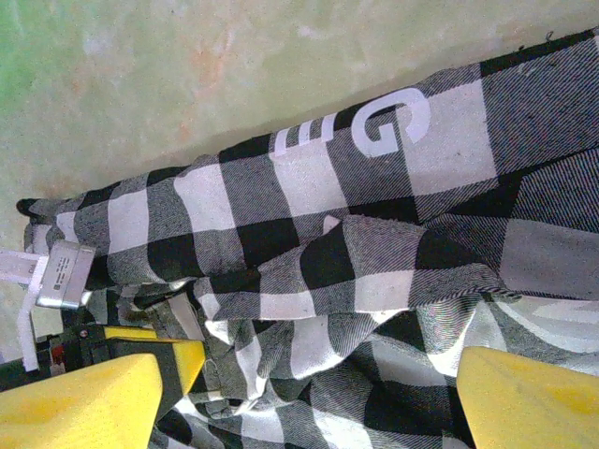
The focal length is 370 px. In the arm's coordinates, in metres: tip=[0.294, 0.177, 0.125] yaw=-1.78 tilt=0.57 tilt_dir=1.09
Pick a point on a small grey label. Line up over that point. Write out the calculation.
Small grey label: pixel (60, 275)
Where the gripper would land: (387, 282)
Offset right in the picture ≈ -0.195 m
Offset up in the picture ≈ -0.026 m
Picture right, in the arm's axes = (cos(yaw), sin(yaw)) = (cos(-1.78), sin(-1.78)) = (-0.208, -0.978)
Picture up, in the arm's axes = (-sin(yaw), cos(yaw)) = (0.978, -0.208)
Move = offset right * picture right + offset up * picture up = -0.195 * (-0.208, -0.978) + (-0.026) * (0.978, -0.208) = (0.015, 0.196) m
Target = tip + move = (0.294, 0.177) + (0.015, 0.196) = (0.309, 0.373) m
Distance to move = sqrt(0.015^2 + 0.196^2) = 0.197 m
Lined up before the move (within 0.02 m)? 0.197 >= 0.02, so no
